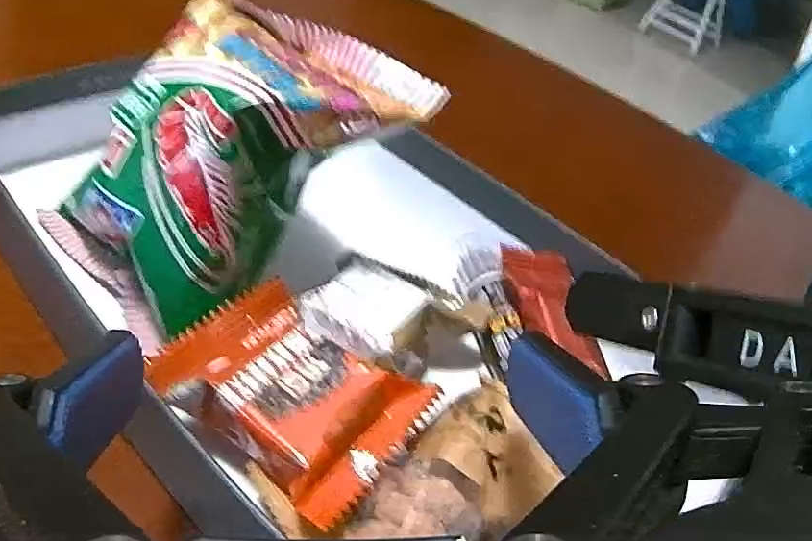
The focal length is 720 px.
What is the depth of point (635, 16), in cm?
269.4
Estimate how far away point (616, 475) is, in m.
0.071
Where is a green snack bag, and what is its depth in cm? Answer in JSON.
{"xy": [181, 211], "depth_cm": 21.1}
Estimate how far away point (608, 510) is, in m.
0.064
